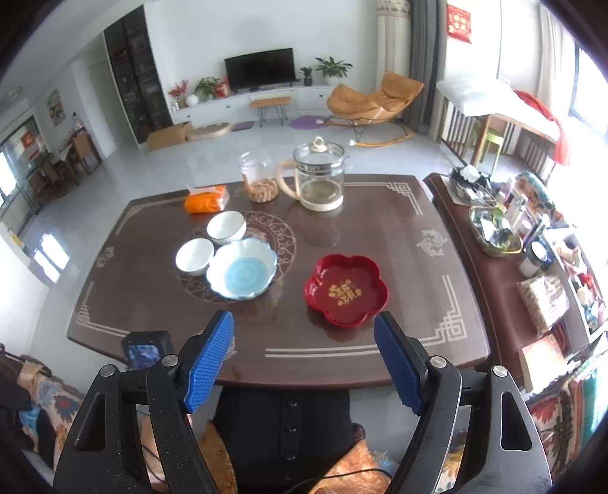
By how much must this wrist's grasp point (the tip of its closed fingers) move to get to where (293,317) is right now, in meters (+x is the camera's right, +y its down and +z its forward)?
(-0.017, 0.110, 0.381)

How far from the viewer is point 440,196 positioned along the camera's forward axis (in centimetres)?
83.6

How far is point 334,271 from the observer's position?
0.550m

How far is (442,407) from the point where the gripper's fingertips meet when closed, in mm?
89

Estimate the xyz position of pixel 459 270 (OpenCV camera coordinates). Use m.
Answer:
(0.435, 0.052, 0.538)

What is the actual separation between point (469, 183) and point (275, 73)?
263.1 centimetres

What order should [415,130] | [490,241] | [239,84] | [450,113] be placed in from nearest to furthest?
[490,241], [450,113], [415,130], [239,84]

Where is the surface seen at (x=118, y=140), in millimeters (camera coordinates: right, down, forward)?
(-3486, -2130, 3095)

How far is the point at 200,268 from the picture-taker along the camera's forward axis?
547 mm

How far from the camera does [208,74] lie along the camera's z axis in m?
2.219

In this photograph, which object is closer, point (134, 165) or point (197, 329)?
point (197, 329)

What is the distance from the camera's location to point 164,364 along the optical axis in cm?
7.6

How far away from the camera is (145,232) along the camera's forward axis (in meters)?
0.741

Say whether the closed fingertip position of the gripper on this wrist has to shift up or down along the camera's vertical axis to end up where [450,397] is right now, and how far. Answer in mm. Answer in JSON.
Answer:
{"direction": "down", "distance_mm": 17}

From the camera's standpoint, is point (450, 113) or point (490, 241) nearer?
point (490, 241)

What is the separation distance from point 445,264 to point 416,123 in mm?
2322

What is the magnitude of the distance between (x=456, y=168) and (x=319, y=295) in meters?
0.842

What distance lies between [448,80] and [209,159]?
2391mm

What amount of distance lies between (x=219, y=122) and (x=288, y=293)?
9.718 feet

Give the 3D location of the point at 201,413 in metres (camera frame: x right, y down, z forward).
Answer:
(-0.503, 0.823, 0.906)

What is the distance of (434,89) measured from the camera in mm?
1716

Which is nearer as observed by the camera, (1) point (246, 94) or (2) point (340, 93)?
(2) point (340, 93)

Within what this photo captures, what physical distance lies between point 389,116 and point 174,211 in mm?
1895

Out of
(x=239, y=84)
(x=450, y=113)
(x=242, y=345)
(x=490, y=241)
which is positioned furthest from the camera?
(x=239, y=84)

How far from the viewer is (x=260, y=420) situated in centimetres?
37.4

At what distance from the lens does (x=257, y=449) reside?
0.329 meters

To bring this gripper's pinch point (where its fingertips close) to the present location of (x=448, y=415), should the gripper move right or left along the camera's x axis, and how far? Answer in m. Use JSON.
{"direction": "right", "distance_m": 0.049}
